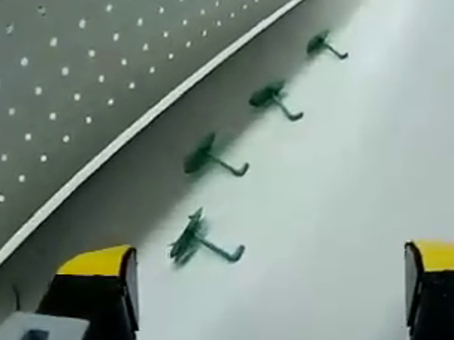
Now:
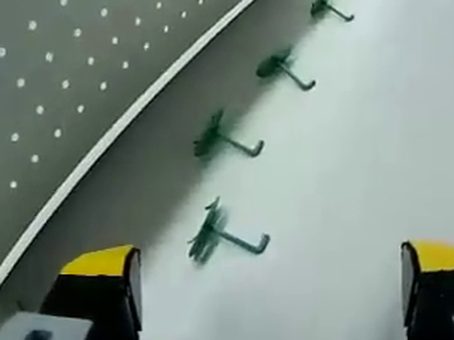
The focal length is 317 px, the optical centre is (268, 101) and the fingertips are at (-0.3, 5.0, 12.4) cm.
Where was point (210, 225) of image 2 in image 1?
[191, 232]
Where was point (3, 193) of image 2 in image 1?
[12, 184]
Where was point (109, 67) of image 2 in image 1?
[117, 86]
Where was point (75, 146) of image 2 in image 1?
[79, 153]
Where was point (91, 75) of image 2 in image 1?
[101, 91]
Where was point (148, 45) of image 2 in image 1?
[153, 69]
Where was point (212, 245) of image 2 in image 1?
[193, 250]
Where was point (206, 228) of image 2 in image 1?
[188, 235]
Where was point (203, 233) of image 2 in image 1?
[185, 239]
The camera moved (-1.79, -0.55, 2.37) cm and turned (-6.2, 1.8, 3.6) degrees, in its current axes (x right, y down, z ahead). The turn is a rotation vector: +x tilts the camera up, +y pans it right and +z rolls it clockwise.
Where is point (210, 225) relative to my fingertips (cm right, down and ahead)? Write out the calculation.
Same point in image 1: (191, 232)
Lens distortion: too large to triangulate
Depth ≈ 19.0 cm
Right of the camera ≈ -3.8 cm
Down from the camera ≈ 7.9 cm
Offset = (right, down, depth) - fingertips = (-3.8, 7.9, 19.0) - (-0.3, 5.0, 12.4) = (-3.5, 2.9, 6.6) cm
Would closing now pinch that exact spot? no
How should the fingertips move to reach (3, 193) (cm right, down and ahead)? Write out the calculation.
Same point in image 1: (12, 184)
Lens distortion: too large to triangulate
Depth ≈ 15.1 cm
Right of the camera ≈ -18.0 cm
Down from the camera ≈ 6.2 cm
Offset = (right, down, depth) - fingertips = (-18.0, 6.2, 15.1) - (-0.3, 5.0, 12.4) = (-17.7, 1.2, 2.7) cm
Would closing now pinch that exact spot? no
